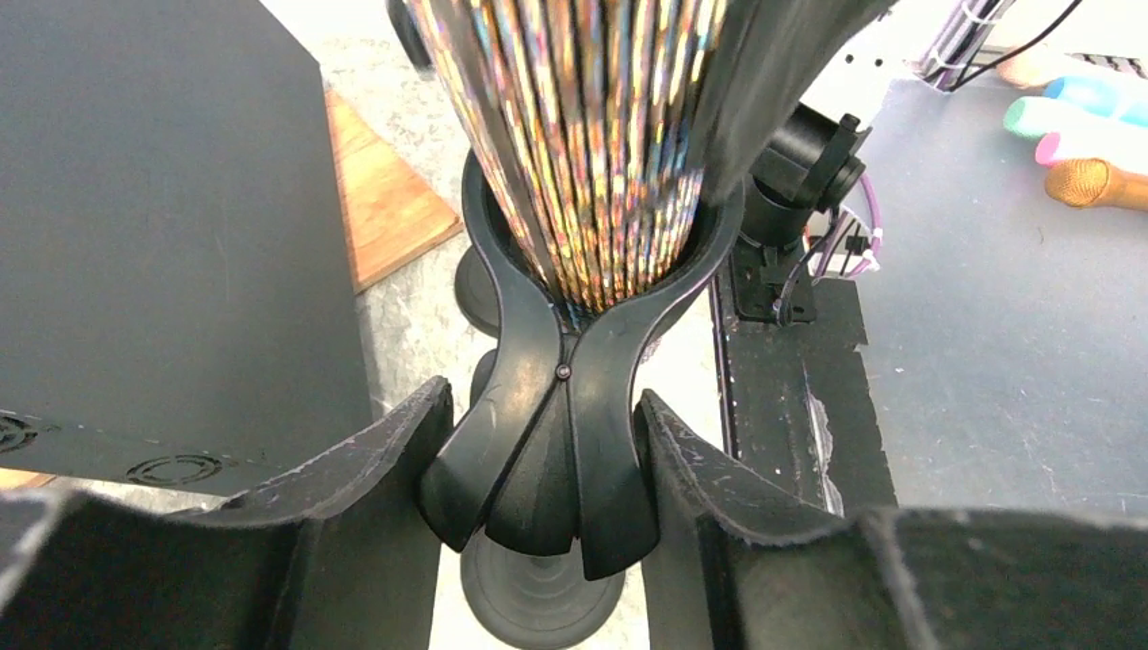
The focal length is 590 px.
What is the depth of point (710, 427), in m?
0.449
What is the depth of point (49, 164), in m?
0.248
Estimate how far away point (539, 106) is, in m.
0.069
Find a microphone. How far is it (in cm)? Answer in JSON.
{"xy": [1086, 183], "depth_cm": 56.8}
